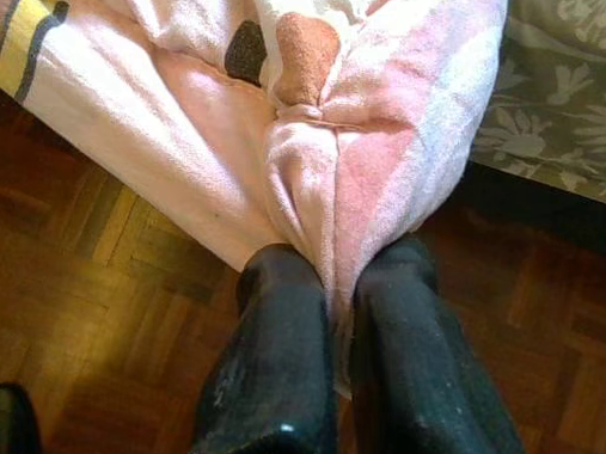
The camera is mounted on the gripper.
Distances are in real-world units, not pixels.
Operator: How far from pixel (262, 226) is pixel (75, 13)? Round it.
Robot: ~9 cm
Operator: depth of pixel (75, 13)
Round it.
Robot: ~14 cm
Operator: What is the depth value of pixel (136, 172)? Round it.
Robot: ~13 cm
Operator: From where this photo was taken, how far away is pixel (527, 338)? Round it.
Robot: ~72 cm
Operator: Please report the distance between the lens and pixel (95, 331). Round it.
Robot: ~65 cm
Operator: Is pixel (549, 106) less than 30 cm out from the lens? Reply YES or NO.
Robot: NO
